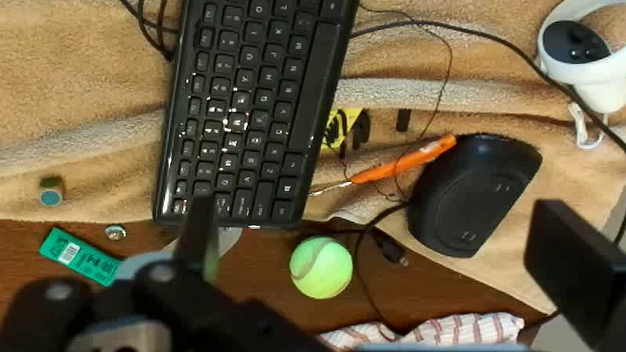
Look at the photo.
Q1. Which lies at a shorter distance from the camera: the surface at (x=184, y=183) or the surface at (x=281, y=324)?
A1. surface at (x=281, y=324)

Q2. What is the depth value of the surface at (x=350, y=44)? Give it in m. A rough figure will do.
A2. 0.50

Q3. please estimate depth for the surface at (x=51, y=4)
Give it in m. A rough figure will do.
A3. 0.42

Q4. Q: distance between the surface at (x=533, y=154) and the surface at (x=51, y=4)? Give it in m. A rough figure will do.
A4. 0.45

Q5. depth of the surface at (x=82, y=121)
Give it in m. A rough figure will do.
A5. 0.48

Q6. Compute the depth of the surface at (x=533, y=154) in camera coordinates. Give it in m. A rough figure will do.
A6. 0.58

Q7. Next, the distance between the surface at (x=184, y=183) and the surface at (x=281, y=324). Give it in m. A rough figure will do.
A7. 0.41

